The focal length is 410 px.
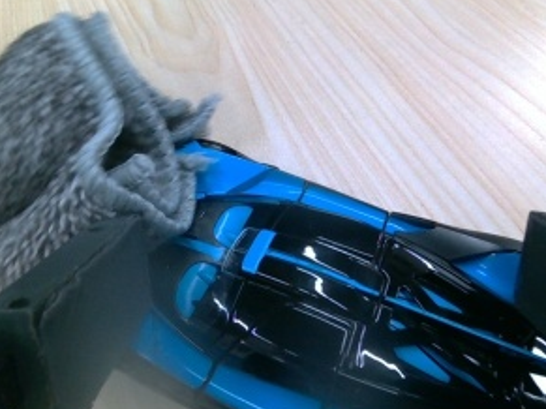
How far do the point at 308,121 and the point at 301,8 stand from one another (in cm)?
8.6

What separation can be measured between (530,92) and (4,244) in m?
0.20

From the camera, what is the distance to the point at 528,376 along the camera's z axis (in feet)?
0.23

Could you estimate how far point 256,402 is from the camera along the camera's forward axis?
0.09 meters

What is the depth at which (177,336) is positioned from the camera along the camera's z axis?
0.09 meters

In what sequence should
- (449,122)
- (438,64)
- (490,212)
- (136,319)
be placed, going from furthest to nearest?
(438,64) > (449,122) > (490,212) > (136,319)

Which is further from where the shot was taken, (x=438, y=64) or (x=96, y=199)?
(x=438, y=64)

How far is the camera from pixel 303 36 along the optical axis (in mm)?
200

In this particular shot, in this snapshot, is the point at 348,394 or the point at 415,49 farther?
the point at 415,49

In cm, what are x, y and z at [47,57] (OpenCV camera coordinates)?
(-6.0, -3.9, 11.2)

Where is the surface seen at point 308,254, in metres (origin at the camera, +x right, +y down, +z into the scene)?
(0.009, 0.012, 0.097)

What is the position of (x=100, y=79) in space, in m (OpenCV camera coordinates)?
(-0.046, -0.033, 0.111)

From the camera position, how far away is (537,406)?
6.7cm

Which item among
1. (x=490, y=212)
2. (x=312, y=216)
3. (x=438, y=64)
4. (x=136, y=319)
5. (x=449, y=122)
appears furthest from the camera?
(x=438, y=64)

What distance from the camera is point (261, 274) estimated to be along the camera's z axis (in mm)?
95

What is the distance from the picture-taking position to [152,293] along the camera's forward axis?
0.09m

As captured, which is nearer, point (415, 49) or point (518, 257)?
point (518, 257)

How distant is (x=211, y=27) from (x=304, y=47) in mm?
50

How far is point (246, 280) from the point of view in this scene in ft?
0.31

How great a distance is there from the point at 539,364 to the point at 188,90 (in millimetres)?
157

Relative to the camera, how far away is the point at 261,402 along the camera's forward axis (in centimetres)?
8.5

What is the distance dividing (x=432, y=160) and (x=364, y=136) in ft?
0.09
